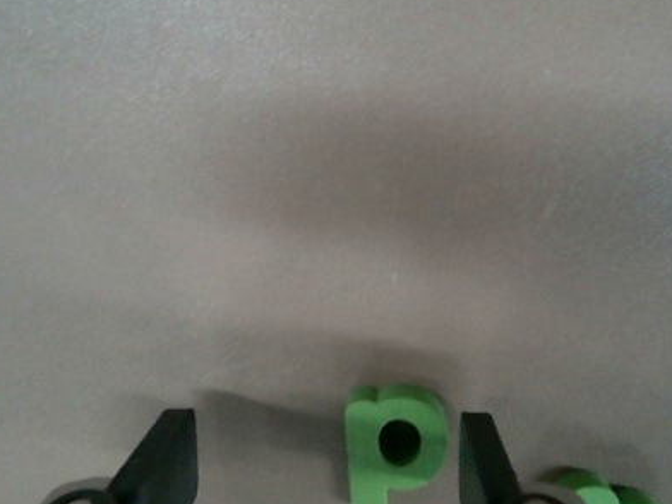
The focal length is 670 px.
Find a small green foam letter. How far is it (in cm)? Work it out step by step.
Location: (398, 429)
Edges: (349, 456), (446, 449)
Size in the image = sqrt((446 - 349)^2 + (456 - 449)^2) = 97 px
True size ≈ 2.3 cm
Depth = focal length * true size / size in the image = 670 * 2.3 / 97 = 15.9 cm
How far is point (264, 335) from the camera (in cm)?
16.0
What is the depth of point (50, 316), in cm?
16.0
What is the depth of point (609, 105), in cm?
14.9
